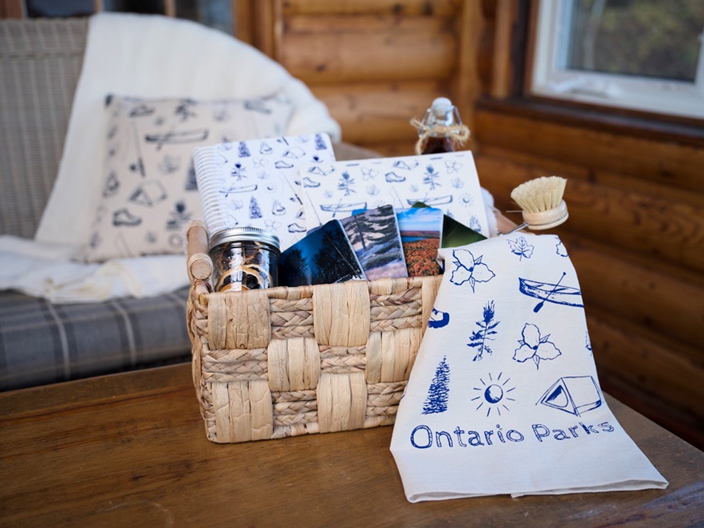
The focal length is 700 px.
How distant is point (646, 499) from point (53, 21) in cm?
167

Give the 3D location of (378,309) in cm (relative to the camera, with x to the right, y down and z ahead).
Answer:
(3, 5, 70)

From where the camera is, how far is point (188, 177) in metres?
1.54

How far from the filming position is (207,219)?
0.88 m

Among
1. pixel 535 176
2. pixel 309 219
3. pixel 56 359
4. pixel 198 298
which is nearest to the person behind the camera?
pixel 198 298

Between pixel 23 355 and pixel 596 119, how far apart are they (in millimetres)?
1508

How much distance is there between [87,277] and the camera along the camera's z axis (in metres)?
1.42

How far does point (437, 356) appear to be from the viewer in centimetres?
69

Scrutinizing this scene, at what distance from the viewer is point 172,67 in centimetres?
175

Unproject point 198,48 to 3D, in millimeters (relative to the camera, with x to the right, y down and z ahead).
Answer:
(-390, -546, 1774)

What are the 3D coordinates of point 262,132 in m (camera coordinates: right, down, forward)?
(-0.20, -0.30, 1.59)

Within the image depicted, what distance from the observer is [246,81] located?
69.0 inches

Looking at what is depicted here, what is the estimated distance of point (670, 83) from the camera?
1.85 metres

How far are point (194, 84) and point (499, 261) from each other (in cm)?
126

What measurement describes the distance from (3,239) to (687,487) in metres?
1.49

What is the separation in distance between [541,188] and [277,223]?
0.33 meters

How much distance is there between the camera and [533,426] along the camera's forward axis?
0.69 metres

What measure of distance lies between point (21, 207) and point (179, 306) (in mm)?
563

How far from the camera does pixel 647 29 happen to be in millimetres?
1907

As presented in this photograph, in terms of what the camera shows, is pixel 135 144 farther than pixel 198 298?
Yes

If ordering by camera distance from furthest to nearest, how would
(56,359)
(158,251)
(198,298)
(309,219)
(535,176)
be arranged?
1. (535,176)
2. (158,251)
3. (56,359)
4. (309,219)
5. (198,298)

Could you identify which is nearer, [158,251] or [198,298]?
[198,298]

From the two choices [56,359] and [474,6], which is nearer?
[56,359]
